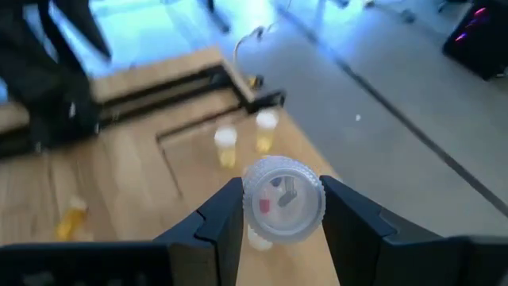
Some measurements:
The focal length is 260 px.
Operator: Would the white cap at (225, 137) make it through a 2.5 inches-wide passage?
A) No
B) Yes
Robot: B) Yes
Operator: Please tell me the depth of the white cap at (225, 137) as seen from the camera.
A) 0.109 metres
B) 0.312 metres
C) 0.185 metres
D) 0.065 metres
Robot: B) 0.312 metres
